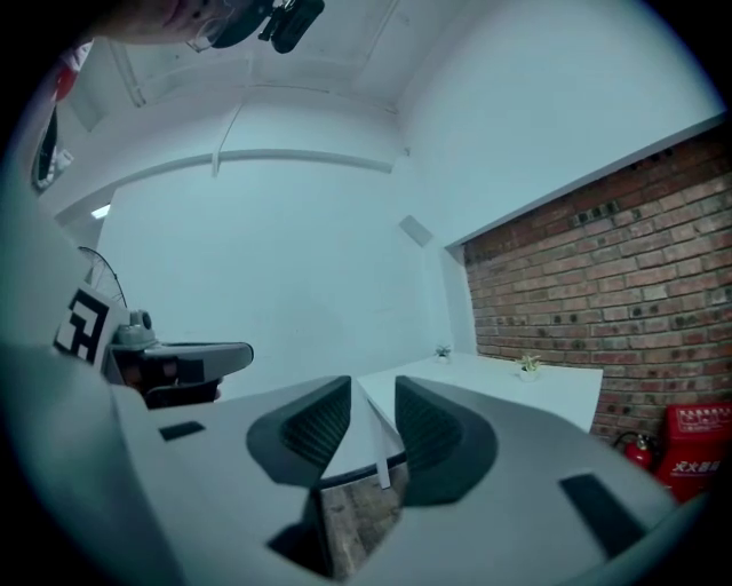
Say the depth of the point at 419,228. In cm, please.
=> Relative to the camera, the point at 419,228 sits at a depth of 104.8 cm.
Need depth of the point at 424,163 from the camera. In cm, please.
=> As far as I can tell, the point at 424,163 is 106.3 cm from the camera.
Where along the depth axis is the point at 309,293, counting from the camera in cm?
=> The point at 309,293 has a depth from the camera of 84.8 cm.
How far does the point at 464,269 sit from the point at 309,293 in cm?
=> distance from the point at 309,293 to the point at 464,269 is roughly 96.5 cm
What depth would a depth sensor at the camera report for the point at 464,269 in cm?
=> The camera's distance to the point at 464,269 comes out to 105.9 cm.
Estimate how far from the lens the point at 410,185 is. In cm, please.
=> Looking through the camera, the point at 410,185 is about 105.6 cm away.
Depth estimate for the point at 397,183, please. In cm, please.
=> The point at 397,183 sits 113.2 cm from the camera.
